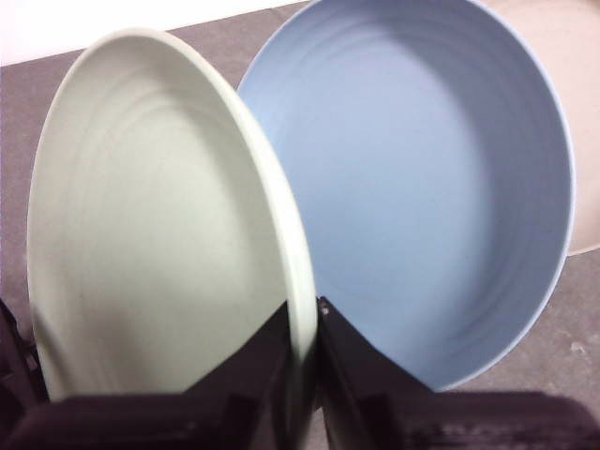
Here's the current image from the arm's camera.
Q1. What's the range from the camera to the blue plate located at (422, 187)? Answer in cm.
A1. Depth: 19.6 centimeters.

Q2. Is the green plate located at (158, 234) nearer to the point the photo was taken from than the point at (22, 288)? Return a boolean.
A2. true

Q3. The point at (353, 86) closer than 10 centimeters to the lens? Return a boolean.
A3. false

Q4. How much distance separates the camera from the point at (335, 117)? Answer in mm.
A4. I'd say 229 millimeters.

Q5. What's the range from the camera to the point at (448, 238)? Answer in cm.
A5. 18.7 centimeters or so.

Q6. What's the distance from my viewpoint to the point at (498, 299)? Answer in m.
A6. It's about 0.170 meters away.

